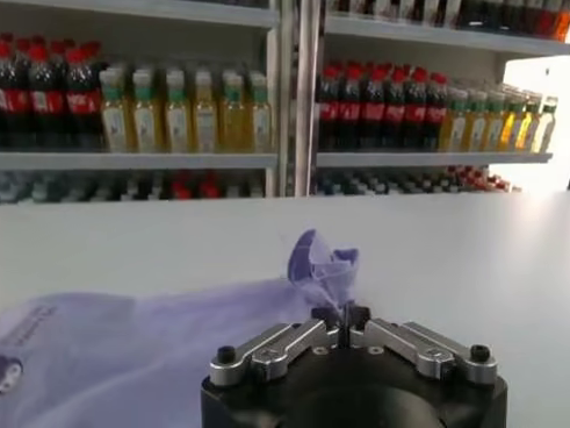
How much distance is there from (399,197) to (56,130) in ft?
2.747

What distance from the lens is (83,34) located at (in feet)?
3.896

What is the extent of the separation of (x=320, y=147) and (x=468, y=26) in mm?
580

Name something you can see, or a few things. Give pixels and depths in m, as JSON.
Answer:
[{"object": "shirt", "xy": [120, 348], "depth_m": 0.283}]

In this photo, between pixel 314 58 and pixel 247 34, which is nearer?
pixel 314 58

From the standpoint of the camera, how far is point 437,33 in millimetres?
1054

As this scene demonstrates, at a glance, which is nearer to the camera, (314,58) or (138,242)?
(138,242)

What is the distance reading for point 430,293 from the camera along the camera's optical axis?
1.165ft

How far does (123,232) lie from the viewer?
1.460 feet

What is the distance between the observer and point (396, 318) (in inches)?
12.62

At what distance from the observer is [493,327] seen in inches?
12.22

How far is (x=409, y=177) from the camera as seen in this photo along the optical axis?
1.426 m

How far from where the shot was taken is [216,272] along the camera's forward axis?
0.375m

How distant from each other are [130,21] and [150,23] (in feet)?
0.181

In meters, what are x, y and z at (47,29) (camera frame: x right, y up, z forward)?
(-0.683, 0.530, 1.167)

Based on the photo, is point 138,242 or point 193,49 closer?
point 138,242

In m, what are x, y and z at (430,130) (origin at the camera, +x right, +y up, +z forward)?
(0.456, 0.260, 1.170)

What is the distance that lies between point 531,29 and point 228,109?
3.227ft
